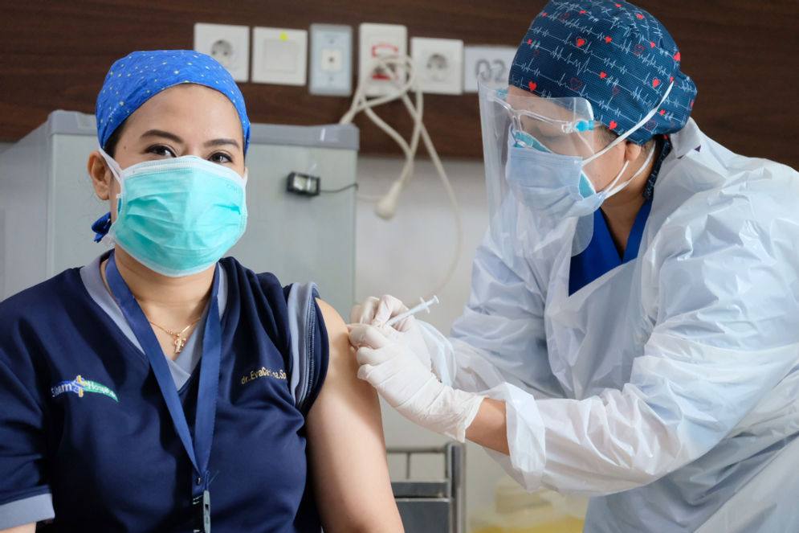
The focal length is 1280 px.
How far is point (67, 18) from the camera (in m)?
2.039
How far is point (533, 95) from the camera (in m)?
1.521
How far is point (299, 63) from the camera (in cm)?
211.2
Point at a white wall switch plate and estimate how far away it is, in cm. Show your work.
Position in the image: (377, 48)
Opposite edges: (370, 96), (385, 24)
Size in the image = √((385 − 370)² + (96 − 24)²) = 74 px
Physical size ≈ 12.2 cm
Depth = focal length × physical size / size in the image = 1280 × 12.2 / 74 = 211.0 cm
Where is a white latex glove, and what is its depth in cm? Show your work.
Position in the image: (412, 383)
Opposite edges: (349, 332), (465, 428)
Size in the image = √((465 − 349)² + (428 − 332)²) = 151 px
Physical size ≈ 16.7 cm
Depth = focal length × physical size / size in the image = 1280 × 16.7 / 151 = 141.6 cm
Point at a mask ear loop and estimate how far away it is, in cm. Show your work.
Position in the image: (622, 138)
Opposite edges: (602, 190), (672, 81)
Size in the image = √((672 − 602)² + (190 − 81)²) = 130 px
Physical size ≈ 15.3 cm
Depth = focal length × physical size / size in the image = 1280 × 15.3 / 130 = 150.6 cm
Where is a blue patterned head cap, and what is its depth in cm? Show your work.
Position in the image: (157, 79)
Opposite edges: (99, 92), (231, 77)
Size in the image = √((231 − 99)² + (92 − 77)²) = 133 px
Physical size ≈ 14.0 cm
Depth = focal length × physical size / size in the image = 1280 × 14.0 / 133 = 134.7 cm
